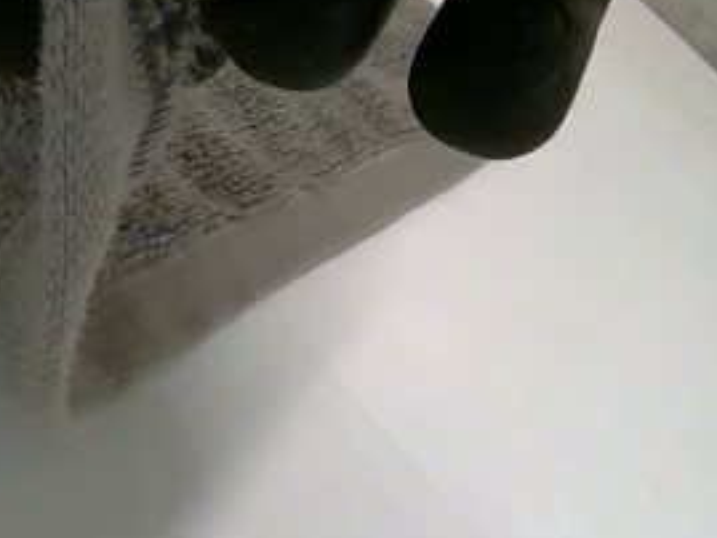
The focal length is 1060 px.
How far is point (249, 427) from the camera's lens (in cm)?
20.0

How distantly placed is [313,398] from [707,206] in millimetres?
305

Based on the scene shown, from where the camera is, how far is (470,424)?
0.25 m

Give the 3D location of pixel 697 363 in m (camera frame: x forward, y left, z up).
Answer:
(0.356, -0.103, -0.028)

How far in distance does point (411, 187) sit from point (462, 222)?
2.2cm

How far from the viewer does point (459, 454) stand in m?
0.24

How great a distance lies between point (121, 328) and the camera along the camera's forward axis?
18.8 cm

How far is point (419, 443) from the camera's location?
0.23 meters

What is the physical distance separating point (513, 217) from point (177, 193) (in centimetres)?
14.3

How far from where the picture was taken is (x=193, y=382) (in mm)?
197

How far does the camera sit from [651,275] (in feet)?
1.25

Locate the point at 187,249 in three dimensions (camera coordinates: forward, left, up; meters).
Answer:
(0.214, 0.035, 0.004)

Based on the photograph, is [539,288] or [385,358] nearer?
[385,358]

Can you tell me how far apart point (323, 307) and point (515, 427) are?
57mm

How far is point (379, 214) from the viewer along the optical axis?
0.28 meters

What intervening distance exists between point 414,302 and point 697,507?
94 mm

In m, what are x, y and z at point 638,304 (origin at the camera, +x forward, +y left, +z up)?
(0.356, -0.087, -0.010)

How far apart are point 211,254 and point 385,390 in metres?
0.05

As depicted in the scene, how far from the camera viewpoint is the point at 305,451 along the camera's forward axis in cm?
20.7
